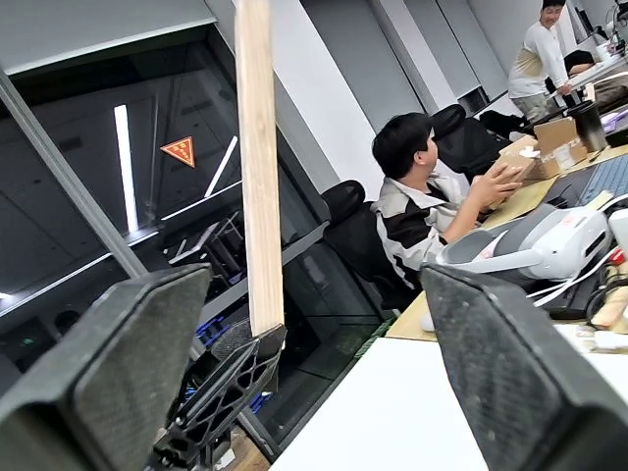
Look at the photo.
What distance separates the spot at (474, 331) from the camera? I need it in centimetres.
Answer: 6.9 cm
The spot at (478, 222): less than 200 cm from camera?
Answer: yep
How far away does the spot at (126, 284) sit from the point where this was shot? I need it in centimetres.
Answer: 7.2 cm
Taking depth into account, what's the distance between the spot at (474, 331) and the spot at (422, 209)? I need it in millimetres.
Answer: 1015 mm
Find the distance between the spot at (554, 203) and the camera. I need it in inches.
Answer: 31.9 in
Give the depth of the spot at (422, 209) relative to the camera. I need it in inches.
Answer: 39.9 in
